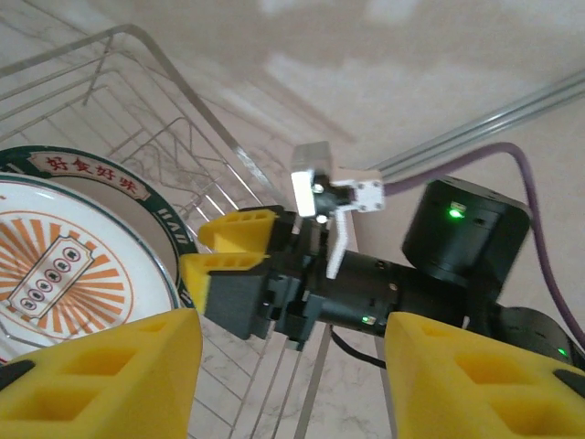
### Let me know the depth of the surface at column 191, row 378.
A: 5 inches
B: 3 inches
B

### How far into the scene is the surface at column 116, row 169, counting from the camera?
A: 9 inches
B: 3 inches
C: 5 inches
D: 2 inches
A

### Please compute the straight-line distance between the surface at column 385, row 306 and the surface at column 116, row 169.
A: 3 inches
B: 8 inches
C: 12 inches
D: 5 inches
B

### Determine whether the surface at column 431, row 174 or the surface at column 449, row 120 is closer to the camera.
A: the surface at column 449, row 120
B: the surface at column 431, row 174
B

### Compute the depth of the surface at column 543, row 165 in camera coordinates.
A: 46 inches
B: 85 inches
C: 25 inches
D: 155 inches
C

### Depth estimate for the surface at column 385, row 306, please.
A: 3 inches
B: 1 inch
C: 5 inches
D: 10 inches
D

### Between the surface at column 449, row 120 and the surface at column 431, row 174, how far is it?
A: 190 inches
B: 45 inches
C: 22 inches
D: 92 inches
C

